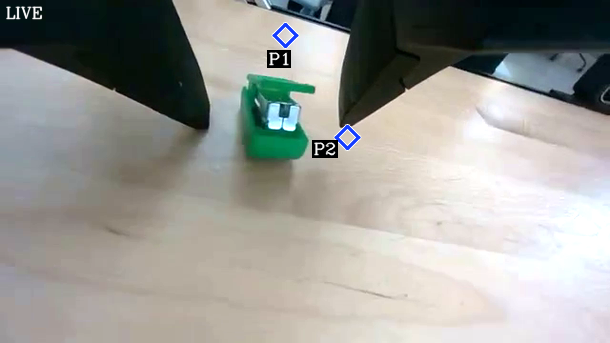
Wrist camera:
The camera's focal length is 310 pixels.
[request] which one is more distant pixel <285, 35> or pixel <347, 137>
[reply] pixel <285, 35>
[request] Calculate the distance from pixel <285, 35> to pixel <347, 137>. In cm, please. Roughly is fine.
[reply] 9
